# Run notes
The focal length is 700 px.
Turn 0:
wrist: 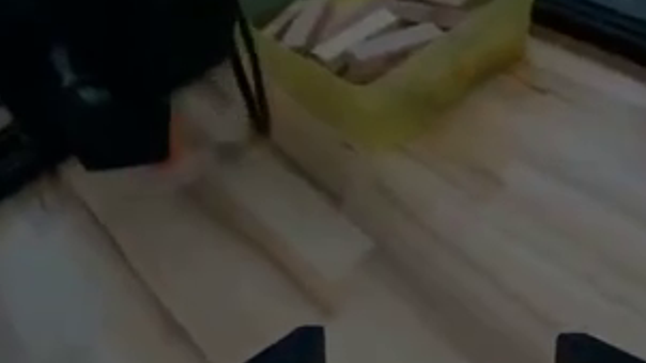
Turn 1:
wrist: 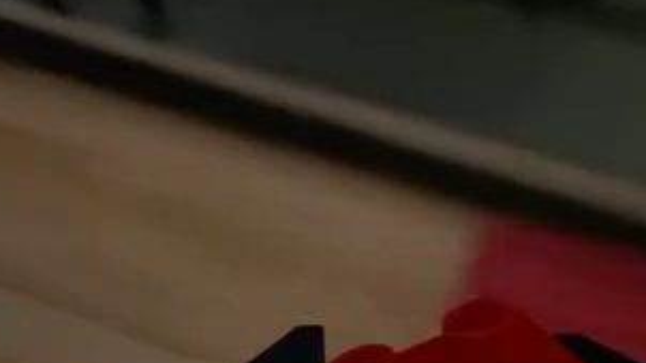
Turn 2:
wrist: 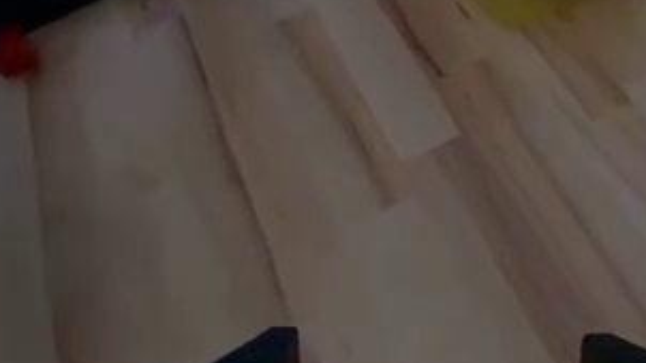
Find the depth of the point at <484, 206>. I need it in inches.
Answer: 15.3
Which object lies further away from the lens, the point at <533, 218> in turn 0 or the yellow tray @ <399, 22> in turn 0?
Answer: yellow tray @ <399, 22> in turn 0
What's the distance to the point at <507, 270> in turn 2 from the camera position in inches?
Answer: 14.2
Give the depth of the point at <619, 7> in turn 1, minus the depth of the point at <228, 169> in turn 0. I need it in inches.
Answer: 40.1
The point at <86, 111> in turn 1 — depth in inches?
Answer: 17.2
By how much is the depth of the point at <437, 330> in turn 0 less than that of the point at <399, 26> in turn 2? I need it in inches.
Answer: 3.4
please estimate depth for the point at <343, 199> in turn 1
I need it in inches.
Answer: 15.7
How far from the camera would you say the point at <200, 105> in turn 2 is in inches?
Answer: 20.0
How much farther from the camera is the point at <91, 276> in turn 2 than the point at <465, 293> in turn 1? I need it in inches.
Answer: 3.0
